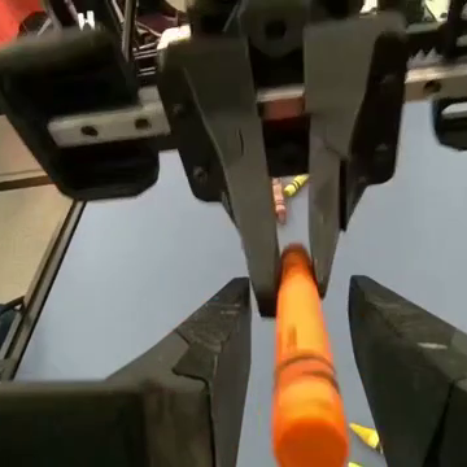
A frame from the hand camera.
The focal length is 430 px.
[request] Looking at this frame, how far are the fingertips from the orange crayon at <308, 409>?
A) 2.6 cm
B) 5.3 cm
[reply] B) 5.3 cm
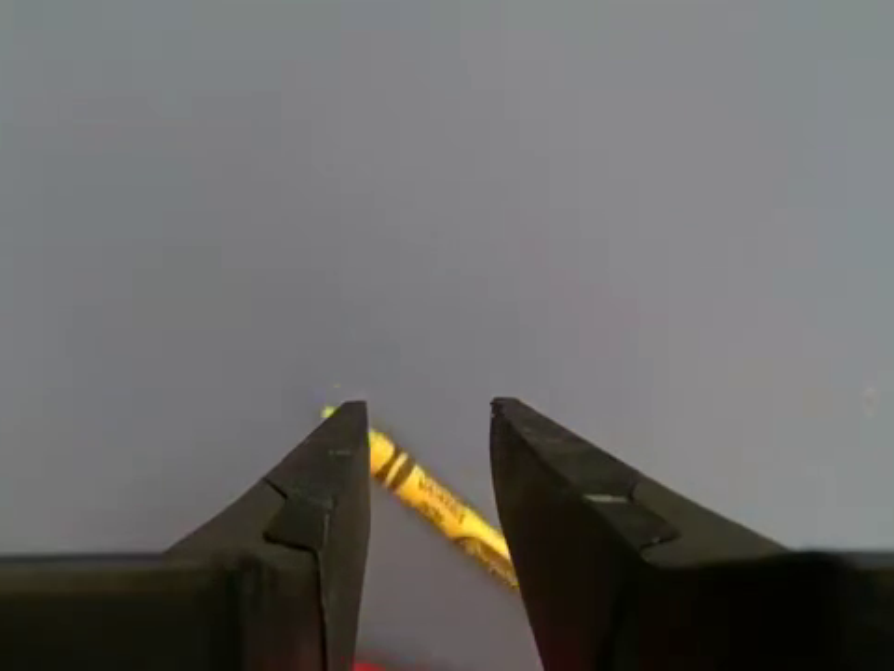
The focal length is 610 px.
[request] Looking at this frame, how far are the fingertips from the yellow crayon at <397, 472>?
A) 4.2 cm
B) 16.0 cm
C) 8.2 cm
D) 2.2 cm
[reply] A) 4.2 cm
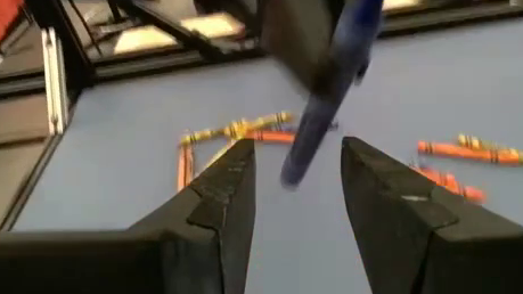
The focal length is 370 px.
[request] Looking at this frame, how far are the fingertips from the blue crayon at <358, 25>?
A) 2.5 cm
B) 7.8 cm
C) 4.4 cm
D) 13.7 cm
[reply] C) 4.4 cm
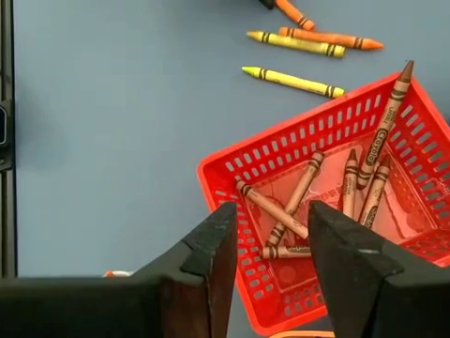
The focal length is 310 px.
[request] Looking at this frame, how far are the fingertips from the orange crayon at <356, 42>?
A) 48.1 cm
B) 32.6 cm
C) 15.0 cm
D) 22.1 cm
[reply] D) 22.1 cm
